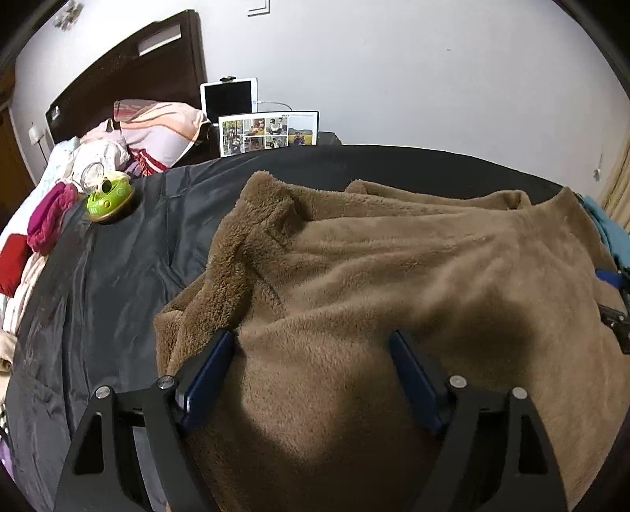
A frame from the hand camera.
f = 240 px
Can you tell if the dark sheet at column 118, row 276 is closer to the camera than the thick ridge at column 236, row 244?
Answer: no
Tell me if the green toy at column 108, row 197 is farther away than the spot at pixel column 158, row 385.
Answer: yes
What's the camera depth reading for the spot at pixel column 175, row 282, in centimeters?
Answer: 15.6 centimeters
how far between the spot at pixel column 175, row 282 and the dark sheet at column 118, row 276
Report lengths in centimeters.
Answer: 6.5 centimeters
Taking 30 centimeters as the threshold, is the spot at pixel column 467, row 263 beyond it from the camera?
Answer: no
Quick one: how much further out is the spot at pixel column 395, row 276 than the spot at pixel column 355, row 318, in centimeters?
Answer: 2.1 centimeters
